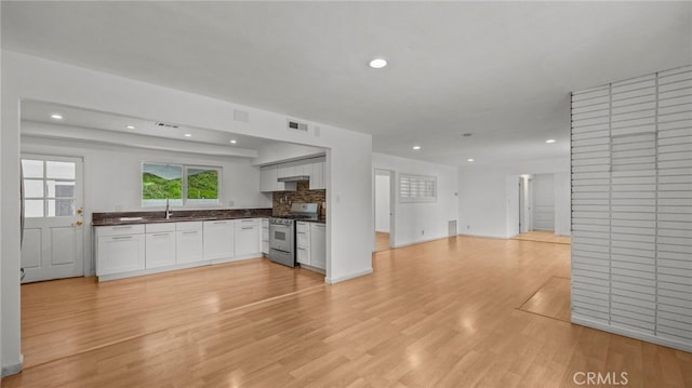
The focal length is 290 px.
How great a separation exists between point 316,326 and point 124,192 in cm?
485

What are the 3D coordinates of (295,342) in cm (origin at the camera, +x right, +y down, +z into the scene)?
(-48, 140, 276)

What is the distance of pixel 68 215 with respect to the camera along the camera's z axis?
5.01 meters

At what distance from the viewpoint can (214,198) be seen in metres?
6.72

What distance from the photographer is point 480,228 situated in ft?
32.1

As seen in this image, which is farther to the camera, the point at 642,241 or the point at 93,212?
the point at 93,212

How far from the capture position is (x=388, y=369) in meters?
2.32

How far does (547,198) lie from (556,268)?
263 inches

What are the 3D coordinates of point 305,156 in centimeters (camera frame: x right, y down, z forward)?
(-78, -73, 562)

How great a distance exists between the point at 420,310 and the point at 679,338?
7.55 ft

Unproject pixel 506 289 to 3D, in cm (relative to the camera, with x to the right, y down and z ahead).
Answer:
(238, 141, 432)

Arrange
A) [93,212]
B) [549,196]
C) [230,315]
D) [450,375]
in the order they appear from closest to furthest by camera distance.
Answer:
[450,375], [230,315], [93,212], [549,196]

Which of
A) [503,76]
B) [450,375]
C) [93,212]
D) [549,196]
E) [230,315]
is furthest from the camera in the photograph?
[549,196]

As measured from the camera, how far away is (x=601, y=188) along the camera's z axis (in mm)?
3037

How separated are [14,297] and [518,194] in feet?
37.7

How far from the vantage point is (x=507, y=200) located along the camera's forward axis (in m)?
9.23

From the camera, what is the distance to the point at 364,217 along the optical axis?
5.22m

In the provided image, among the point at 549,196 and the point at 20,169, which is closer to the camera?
the point at 20,169

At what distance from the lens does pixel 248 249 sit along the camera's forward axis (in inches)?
252

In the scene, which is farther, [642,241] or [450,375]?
[642,241]

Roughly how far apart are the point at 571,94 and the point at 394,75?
2.12 meters

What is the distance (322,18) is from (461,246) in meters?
7.34

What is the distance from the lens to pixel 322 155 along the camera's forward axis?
552cm
